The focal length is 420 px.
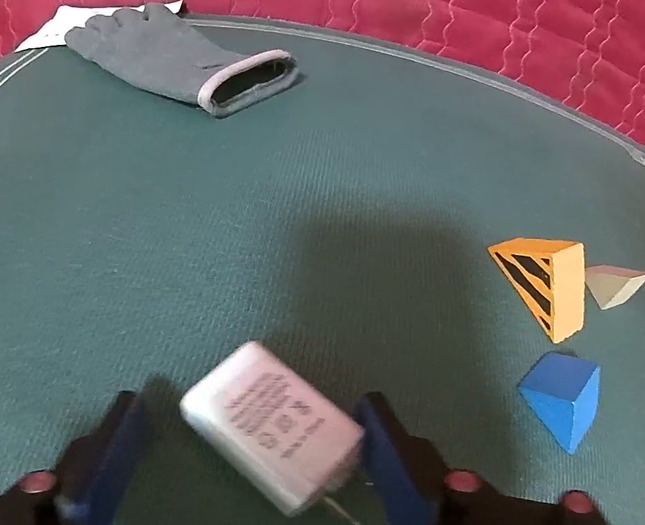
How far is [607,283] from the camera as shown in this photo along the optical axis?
188 mm

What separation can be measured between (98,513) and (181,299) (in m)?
0.09

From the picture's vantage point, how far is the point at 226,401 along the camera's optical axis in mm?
103

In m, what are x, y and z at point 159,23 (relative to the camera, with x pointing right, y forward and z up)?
(-0.119, 0.272, 0.191)

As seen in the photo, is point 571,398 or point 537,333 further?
point 537,333

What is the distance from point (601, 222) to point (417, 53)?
0.800 ft

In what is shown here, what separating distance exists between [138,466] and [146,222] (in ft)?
0.34

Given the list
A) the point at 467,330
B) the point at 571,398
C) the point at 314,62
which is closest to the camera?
the point at 571,398

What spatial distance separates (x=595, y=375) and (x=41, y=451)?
20.2 centimetres

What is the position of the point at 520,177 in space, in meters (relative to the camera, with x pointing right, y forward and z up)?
(0.136, 0.259, 0.058)

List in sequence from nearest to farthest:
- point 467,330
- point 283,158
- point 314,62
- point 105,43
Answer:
point 467,330
point 283,158
point 105,43
point 314,62

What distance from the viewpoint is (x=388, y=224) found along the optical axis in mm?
195

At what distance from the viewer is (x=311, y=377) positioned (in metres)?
0.14

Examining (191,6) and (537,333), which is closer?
(537,333)

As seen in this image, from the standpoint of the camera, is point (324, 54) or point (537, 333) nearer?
point (537, 333)

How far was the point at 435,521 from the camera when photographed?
0.07 meters

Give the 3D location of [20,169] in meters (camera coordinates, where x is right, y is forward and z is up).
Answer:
(-0.156, 0.174, 0.052)

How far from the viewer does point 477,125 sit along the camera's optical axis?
0.30 m

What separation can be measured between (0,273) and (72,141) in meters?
0.10

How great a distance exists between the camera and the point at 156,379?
12.3 centimetres

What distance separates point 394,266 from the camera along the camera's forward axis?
0.18m

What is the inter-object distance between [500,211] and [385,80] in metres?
0.15

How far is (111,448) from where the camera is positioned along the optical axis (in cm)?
7.8
